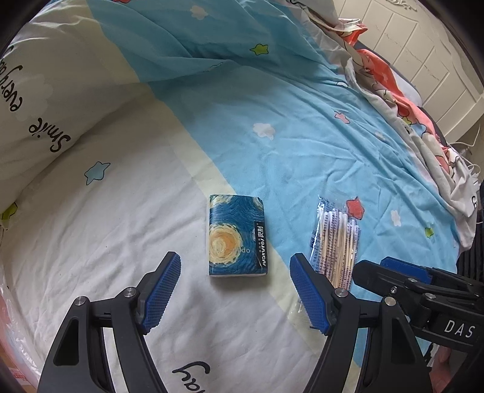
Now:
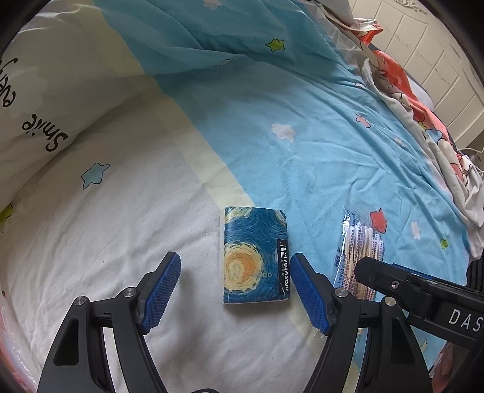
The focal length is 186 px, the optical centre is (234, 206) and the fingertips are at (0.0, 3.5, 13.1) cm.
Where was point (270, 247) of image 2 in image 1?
[248, 227]
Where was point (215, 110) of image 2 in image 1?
[203, 112]
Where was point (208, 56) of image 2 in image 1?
[196, 63]
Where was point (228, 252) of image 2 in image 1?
[212, 231]
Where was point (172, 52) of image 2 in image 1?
[163, 62]
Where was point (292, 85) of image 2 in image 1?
[274, 86]
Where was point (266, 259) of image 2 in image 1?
[245, 237]
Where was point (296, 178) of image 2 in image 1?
[274, 170]
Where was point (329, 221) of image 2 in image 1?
[305, 207]
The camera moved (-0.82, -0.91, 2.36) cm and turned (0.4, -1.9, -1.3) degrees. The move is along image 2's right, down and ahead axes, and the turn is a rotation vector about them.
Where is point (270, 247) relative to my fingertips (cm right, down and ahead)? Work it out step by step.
Match in image 1: (248, 227)
Lens distortion: small
Corrected for the turn = (248, 227) rotated by (-0.4, 1.9, 1.3) degrees = (254, 229)
Parallax in y = 229 - 247 = -18 px
Pixels from centre = 229 - 206 = 23 px
Depth = (focal length * move down - pixels from centre * move ahead) / parallax = (186 * (-0.91) - 23 * 2.36) / (-18) = (-169.26 - 54.28) / (-18) = -223.54 / (-18) = 12.4 cm
Right of the camera = (x - centre x) * depth / focal length = (270 - 234) * 12.4 / 186 = 2.4 cm
Down from the camera = (y - centre y) * depth / focal length = (247 - 206) * 12.4 / 186 = 2.7 cm
Offset = (right, down, depth) - fingertips = (2.4, 2.7, 12.4) - (0.0, 3.5, 13.1) = (2.4, -0.8, -0.7) cm
Between the fingers? maybe
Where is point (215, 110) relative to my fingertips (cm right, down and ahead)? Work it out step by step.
Match in image 1: (203, 112)
Lens distortion: too large to triangulate
Estimated depth ~ 18.3 cm
Right of the camera ~ -2.1 cm
Down from the camera ~ -10.5 cm
Offset = (right, down, depth) - fingertips = (-2.1, -10.5, 18.3) - (0.0, 3.5, 13.1) = (-2.1, -14.0, 5.2) cm
Between the fingers? no
